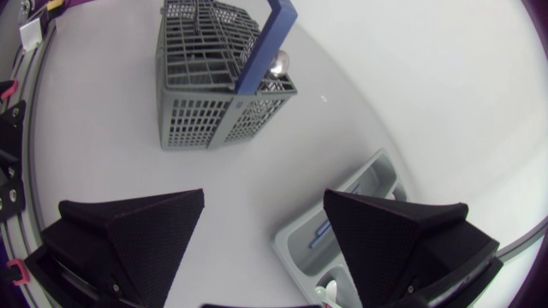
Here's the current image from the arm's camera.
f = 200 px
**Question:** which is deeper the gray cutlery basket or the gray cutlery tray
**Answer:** The gray cutlery tray

